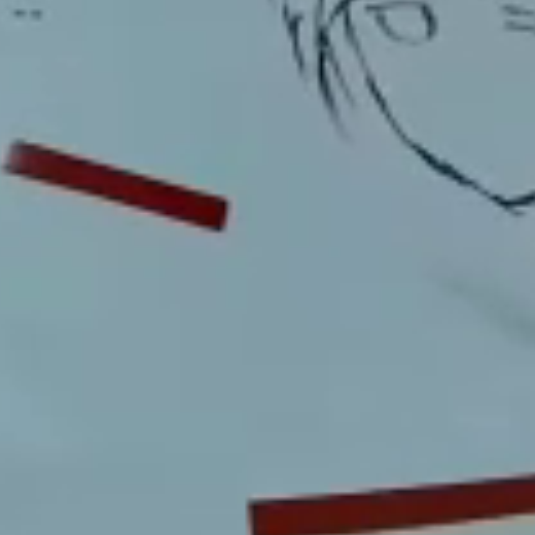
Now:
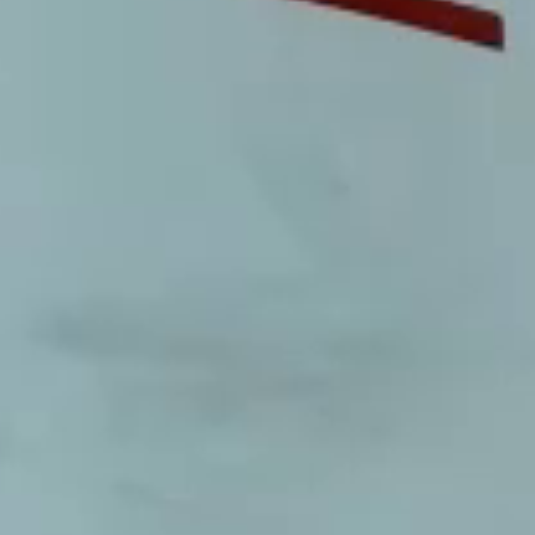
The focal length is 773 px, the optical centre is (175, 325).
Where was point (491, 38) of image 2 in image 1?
[214, 220]
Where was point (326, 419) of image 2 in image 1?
[24, 526]
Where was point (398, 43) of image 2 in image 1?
[135, 226]
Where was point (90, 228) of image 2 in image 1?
out of view
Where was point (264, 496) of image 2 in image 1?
out of view
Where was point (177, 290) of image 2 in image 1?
out of view
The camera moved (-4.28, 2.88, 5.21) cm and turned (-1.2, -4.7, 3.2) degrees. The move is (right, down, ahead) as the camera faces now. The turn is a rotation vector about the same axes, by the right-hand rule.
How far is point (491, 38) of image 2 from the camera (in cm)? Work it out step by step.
Same point in image 1: (214, 220)
Lens distortion: too large to triangulate
Estimated depth ≈ 16.0 cm
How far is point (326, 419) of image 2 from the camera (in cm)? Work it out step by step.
Same point in image 1: (24, 526)
Lens distortion: too large to triangulate
Estimated depth ≈ 12.6 cm
